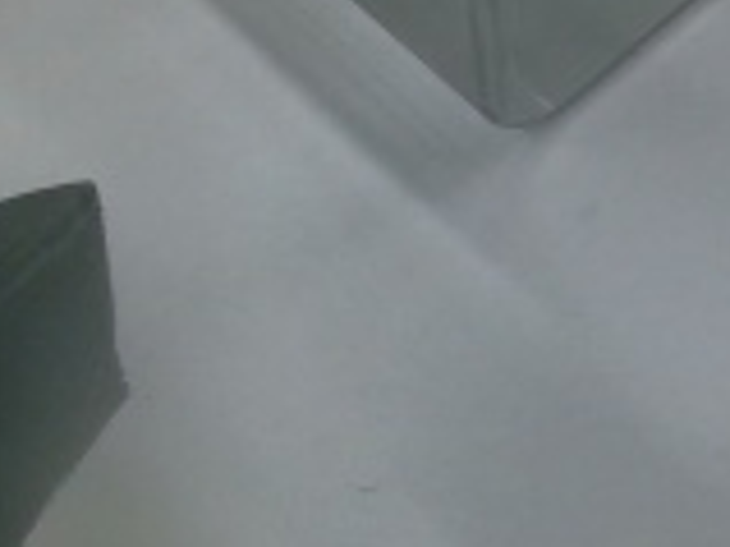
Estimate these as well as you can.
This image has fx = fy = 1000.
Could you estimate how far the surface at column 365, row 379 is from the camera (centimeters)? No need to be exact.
14cm
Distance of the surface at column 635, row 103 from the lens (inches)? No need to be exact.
6in
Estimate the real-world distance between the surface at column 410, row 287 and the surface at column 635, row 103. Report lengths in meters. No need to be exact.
0.04m
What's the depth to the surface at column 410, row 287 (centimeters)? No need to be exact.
14cm
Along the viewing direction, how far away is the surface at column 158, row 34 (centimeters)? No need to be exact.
17cm
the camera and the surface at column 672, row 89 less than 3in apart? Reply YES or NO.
NO
